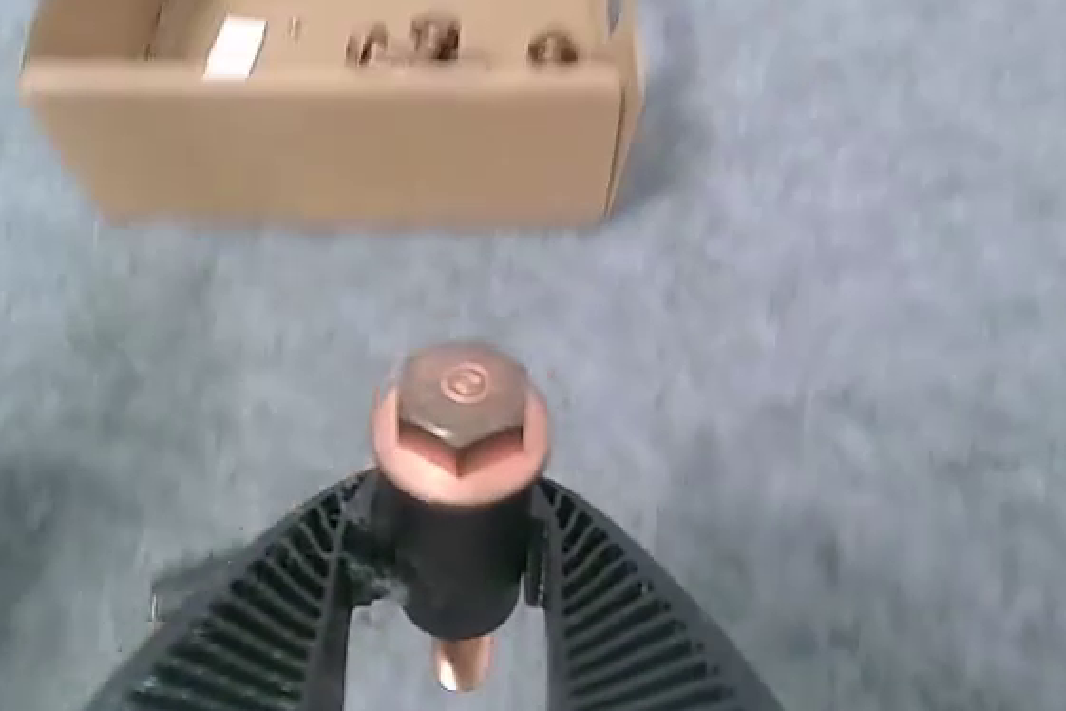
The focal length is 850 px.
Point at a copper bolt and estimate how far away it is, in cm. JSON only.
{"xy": [458, 411], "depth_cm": 9.5}
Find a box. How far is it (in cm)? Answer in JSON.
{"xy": [337, 149], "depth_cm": 28.7}
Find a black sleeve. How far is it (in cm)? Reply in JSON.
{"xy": [453, 557], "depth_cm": 10.9}
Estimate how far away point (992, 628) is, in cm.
24.3
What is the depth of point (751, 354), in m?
0.288
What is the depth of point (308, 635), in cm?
9.4
